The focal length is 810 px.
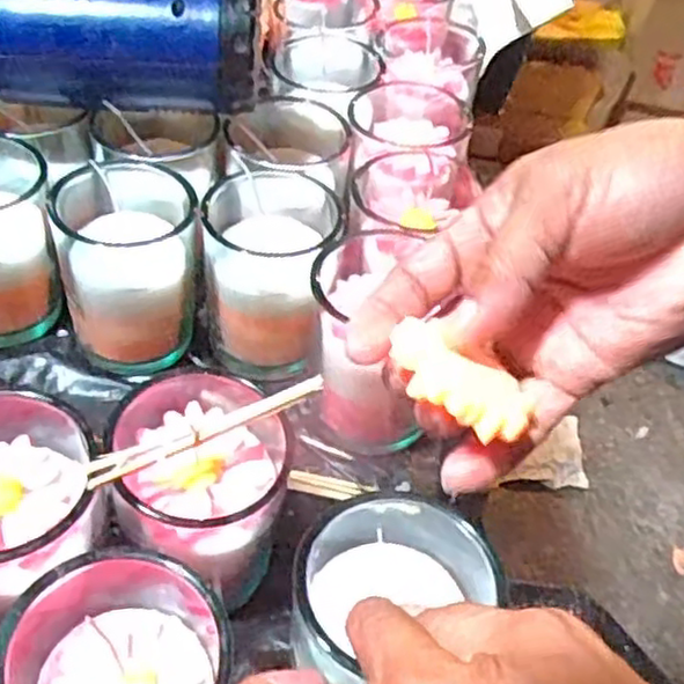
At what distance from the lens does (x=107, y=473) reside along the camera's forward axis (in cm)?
28.4

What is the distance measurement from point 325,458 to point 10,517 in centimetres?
17.0

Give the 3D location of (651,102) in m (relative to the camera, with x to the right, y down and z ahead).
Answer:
(0.640, -0.496, 1.749)

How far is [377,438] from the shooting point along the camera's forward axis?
420 millimetres

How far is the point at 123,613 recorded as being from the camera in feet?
0.95

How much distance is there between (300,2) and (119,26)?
0.23 meters

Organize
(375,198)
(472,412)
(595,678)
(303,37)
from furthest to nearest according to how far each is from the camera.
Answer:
1. (303,37)
2. (375,198)
3. (472,412)
4. (595,678)

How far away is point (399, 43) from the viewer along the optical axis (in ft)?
1.95

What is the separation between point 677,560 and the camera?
1.23 meters

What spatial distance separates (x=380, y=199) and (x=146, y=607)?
25.9 centimetres

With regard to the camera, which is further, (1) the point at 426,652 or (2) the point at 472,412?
(2) the point at 472,412

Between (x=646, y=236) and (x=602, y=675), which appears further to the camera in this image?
(x=646, y=236)

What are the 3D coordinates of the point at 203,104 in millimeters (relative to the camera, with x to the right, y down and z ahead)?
(-75, -127, 434)

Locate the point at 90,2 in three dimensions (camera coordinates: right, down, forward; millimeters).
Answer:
(-127, -171, 407)

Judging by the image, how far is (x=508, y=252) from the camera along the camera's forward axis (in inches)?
10.91

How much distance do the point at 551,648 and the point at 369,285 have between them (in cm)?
22.7

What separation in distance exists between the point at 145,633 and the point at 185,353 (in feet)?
0.65

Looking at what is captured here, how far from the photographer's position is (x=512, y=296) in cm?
27.4

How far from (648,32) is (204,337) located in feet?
4.93

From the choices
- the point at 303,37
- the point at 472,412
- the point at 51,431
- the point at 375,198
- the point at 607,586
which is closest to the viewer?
the point at 472,412

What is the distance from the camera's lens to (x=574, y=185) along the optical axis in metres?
0.27

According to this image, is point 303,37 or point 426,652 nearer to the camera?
point 426,652

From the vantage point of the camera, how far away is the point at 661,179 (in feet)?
0.87
